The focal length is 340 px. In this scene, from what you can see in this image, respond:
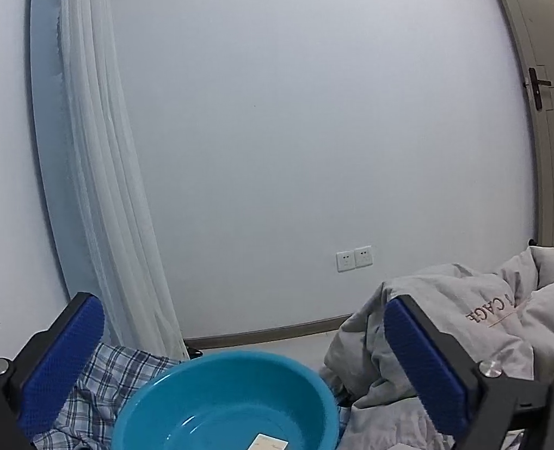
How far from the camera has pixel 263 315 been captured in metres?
1.570

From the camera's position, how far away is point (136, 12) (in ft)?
4.018

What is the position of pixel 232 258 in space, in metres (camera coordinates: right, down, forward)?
(-0.198, 0.151, 1.498)

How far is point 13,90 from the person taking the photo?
0.693m

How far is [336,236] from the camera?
4.918 ft

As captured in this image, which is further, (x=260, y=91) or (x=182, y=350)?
(x=260, y=91)

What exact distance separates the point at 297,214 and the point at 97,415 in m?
1.141

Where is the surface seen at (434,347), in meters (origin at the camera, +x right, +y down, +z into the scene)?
(0.043, 0.034, 0.080)

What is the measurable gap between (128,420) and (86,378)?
0.600 feet

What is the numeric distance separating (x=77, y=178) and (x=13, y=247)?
0.886ft

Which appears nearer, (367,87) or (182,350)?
(182,350)

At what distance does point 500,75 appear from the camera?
1.359 metres

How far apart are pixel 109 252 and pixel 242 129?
0.776 meters

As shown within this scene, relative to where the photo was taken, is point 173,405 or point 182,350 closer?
point 173,405

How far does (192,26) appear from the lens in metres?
1.262

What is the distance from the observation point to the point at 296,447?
0.455 meters

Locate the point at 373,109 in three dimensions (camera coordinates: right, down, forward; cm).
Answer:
(43.8, -50.3, 138.1)

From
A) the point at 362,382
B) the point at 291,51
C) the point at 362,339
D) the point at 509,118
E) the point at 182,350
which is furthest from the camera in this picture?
the point at 509,118

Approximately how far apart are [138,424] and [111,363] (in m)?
0.218

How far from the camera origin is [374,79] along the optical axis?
4.435 feet

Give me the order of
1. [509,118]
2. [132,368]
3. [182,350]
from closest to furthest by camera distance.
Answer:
[132,368] < [182,350] < [509,118]

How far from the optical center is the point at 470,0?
126.4 centimetres

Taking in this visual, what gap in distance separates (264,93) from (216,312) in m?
1.027
